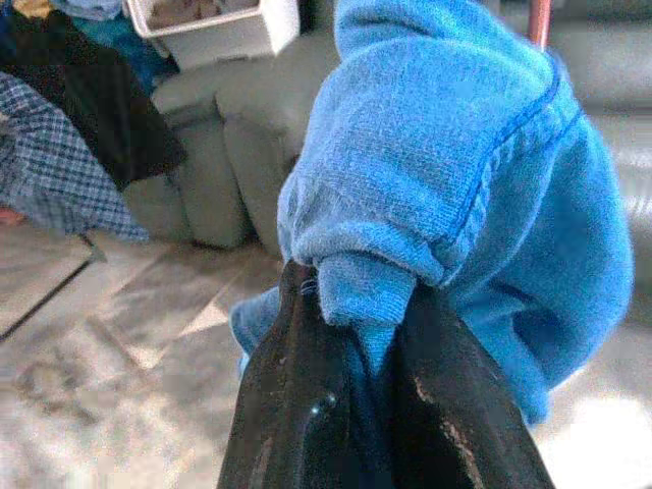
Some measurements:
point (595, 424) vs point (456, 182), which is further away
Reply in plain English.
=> That's point (595, 424).
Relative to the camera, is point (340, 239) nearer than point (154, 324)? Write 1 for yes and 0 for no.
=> 1
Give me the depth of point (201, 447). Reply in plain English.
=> It's 0.857 meters away.
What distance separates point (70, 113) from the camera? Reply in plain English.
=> About 0.756 meters.
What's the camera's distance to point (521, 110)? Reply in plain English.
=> Approximately 0.077 meters.
